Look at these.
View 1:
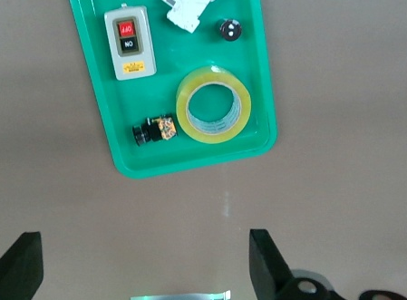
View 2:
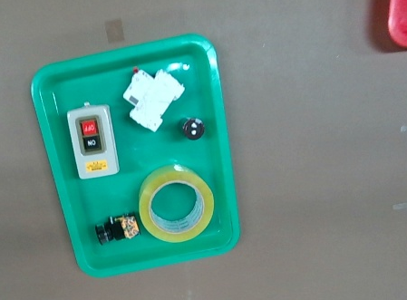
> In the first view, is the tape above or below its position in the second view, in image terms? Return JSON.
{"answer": "above"}
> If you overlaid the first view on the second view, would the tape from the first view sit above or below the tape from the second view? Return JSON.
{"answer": "above"}
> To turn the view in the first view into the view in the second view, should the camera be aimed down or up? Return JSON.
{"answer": "up"}
